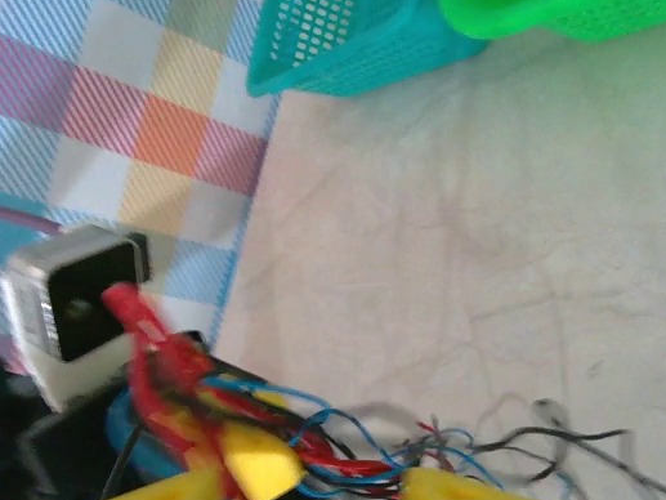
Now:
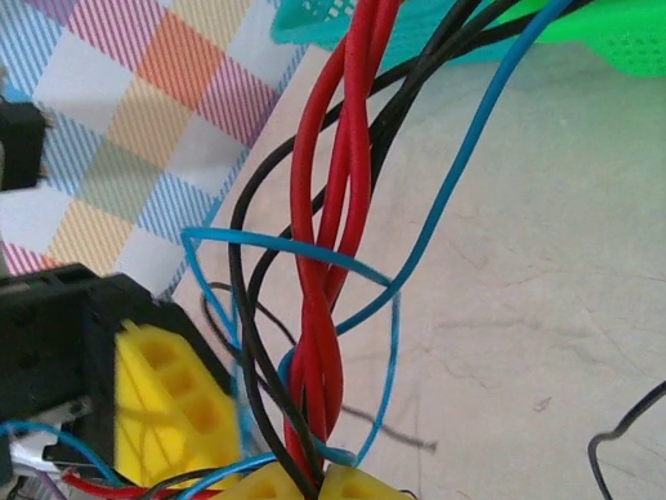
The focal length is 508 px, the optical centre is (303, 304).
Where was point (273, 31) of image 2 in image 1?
[249, 87]
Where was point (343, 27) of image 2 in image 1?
[312, 67]
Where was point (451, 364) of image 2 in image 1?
[496, 352]
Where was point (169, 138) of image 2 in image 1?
[176, 207]
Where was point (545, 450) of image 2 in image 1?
[610, 412]
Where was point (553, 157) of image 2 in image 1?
[540, 134]
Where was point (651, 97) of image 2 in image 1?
[617, 55]
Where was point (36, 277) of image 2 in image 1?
moved
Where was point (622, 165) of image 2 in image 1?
[609, 124]
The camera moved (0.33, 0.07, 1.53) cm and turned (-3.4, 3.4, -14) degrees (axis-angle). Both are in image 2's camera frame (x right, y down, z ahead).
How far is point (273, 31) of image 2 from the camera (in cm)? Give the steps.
Match in image 1: (249, 87)
Lens distortion: small
Corrected for the turn = (249, 87) rotated by (3.4, -3.4, 14) degrees = (277, 39)
Disparity in y = 39 - 31 = 8 px, too small to triangulate
Depth by eye ≈ 48.3 cm
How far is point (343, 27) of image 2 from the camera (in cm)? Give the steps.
Match in image 1: (312, 67)
Lens distortion: small
Corrected for the turn = (312, 67) rotated by (3.4, -3.4, 14) degrees = (344, 36)
Disparity in y = 36 - 27 = 9 px, too small to triangulate
Depth by eye ≈ 39.2 cm
